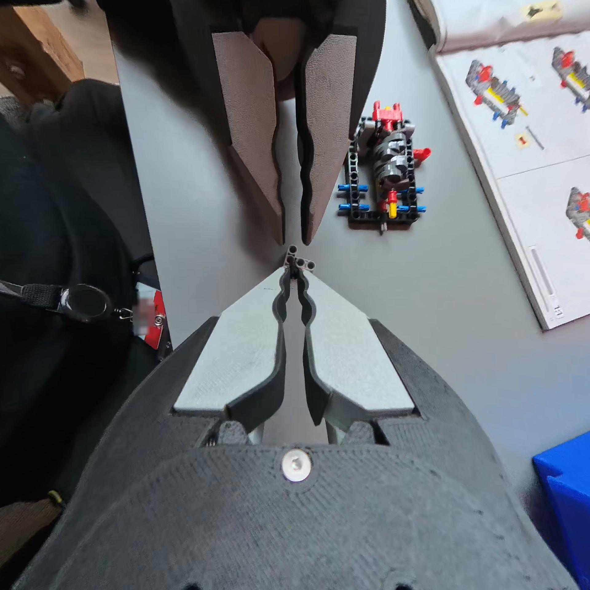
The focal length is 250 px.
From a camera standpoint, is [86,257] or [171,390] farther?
[86,257]

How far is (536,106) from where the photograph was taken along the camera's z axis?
231mm

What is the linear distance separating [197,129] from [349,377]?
21.8 cm

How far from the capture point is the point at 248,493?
0.05m

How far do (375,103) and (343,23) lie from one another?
9.0 centimetres

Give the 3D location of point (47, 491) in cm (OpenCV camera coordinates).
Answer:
(-23.9, 18.9, 23.9)

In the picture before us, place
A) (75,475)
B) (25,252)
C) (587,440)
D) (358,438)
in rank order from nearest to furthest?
(358,438)
(25,252)
(587,440)
(75,475)

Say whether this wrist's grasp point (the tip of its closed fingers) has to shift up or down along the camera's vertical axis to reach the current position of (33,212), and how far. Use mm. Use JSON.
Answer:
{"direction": "up", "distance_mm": 45}

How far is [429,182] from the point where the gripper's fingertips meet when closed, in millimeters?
155

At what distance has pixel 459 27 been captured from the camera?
8.57 inches

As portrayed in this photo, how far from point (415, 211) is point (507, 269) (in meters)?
0.10

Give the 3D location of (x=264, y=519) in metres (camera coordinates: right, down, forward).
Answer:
(-0.005, 0.039, 0.043)

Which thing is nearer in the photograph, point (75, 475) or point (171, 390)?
point (171, 390)

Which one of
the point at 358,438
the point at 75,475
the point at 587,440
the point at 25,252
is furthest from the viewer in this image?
the point at 75,475

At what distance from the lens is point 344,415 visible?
2.66 inches

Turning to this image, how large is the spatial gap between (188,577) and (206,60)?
162 millimetres

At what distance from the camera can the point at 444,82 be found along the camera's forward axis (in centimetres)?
22.5

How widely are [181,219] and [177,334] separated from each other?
0.277 ft

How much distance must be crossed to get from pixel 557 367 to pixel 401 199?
0.619 ft

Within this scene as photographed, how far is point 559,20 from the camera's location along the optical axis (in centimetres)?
23.6

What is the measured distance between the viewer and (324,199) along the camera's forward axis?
0.484 feet

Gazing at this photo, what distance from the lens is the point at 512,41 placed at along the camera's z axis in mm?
239

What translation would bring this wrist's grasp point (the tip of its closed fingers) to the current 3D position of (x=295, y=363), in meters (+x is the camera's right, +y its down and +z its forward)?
(0.001, 0.064, 0.027)

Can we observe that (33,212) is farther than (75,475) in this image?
No

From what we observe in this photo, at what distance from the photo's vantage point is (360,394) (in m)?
0.07

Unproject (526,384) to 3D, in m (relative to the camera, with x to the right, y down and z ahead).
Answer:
(0.186, 0.072, 0.199)

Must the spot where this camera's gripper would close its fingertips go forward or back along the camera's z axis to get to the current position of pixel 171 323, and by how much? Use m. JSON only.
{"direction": "forward", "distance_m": 0.021}
